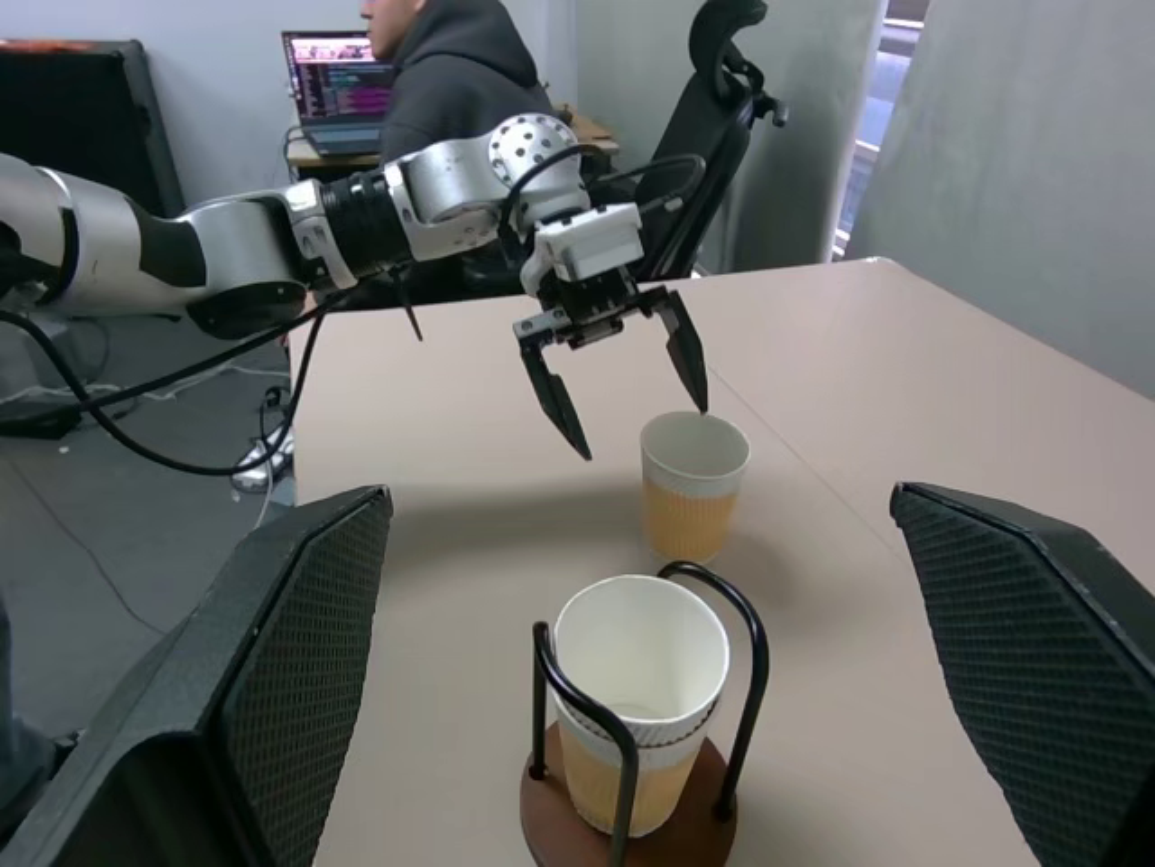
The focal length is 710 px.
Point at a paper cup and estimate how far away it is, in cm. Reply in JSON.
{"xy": [695, 456], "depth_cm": 47.0}
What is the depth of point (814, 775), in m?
0.342
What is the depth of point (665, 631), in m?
0.307
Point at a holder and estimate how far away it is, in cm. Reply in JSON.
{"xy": [547, 669], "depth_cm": 25.7}
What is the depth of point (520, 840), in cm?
31.7
